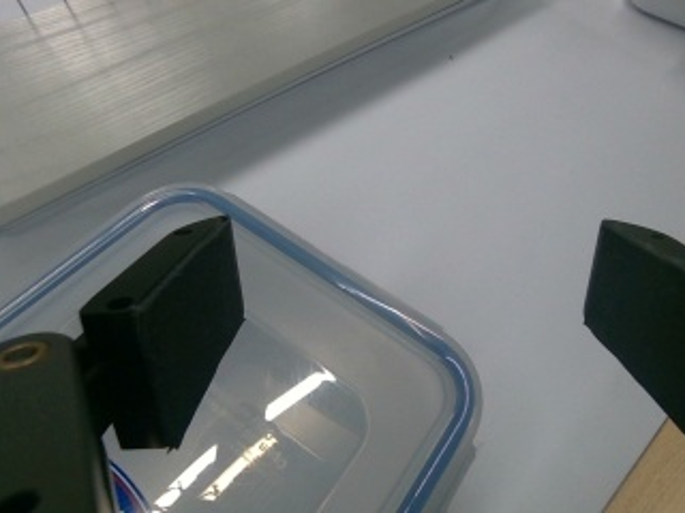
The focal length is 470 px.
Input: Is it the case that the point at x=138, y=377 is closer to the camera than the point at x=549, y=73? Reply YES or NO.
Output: YES
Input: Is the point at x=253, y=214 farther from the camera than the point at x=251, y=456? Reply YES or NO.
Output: YES
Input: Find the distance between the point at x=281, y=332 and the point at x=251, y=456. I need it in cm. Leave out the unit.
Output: 5.0
